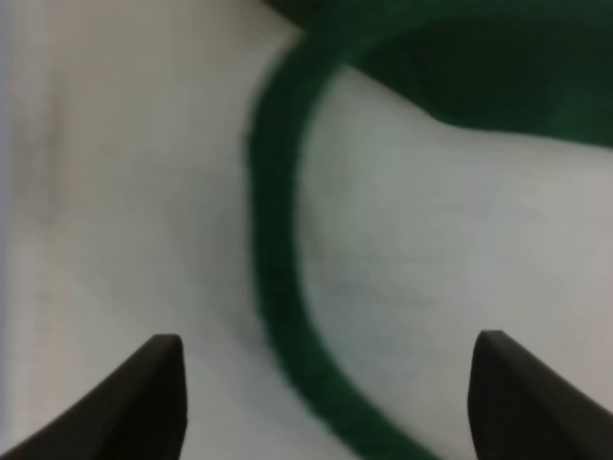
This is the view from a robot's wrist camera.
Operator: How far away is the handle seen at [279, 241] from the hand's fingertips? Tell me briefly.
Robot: Approximately 0.110 m.
